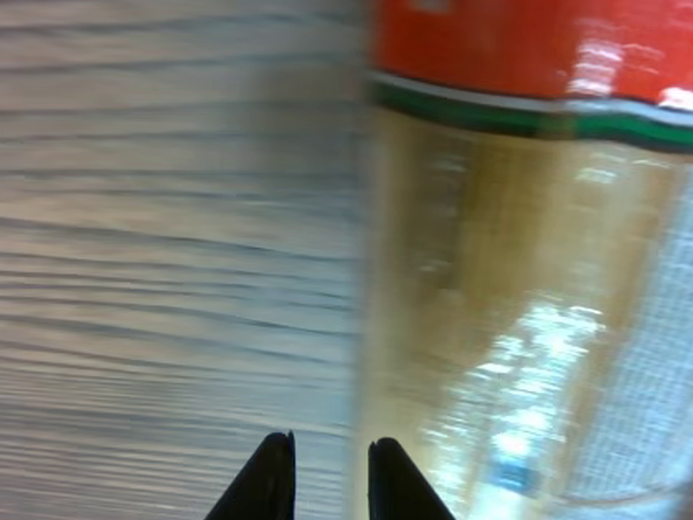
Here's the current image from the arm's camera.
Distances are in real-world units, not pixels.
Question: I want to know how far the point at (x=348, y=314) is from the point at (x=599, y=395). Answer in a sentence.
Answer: The Euclidean distance from the point at (x=348, y=314) to the point at (x=599, y=395) measures 7.2 cm.

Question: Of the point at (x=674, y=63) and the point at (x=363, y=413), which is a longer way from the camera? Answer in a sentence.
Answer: Of the two, the point at (x=674, y=63) and the point at (x=363, y=413), the farther is the point at (x=363, y=413).

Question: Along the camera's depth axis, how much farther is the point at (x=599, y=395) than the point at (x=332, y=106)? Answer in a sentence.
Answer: From the camera, the point at (x=599, y=395) is more distant than the point at (x=332, y=106) by 3.1 cm.

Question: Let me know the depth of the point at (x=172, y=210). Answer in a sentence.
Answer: From the look of it, the point at (x=172, y=210) is 12.9 cm from the camera.

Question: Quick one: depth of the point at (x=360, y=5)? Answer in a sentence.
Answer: Seen from the camera, the point at (x=360, y=5) lies at a depth of 10.5 cm.

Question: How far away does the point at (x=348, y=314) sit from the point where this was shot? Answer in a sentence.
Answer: Along the camera's viewing axis, the point at (x=348, y=314) is 14.0 cm out.

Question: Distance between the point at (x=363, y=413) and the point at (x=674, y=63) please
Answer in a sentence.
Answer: The 3D distance between the point at (x=363, y=413) and the point at (x=674, y=63) comes to 11.3 cm.

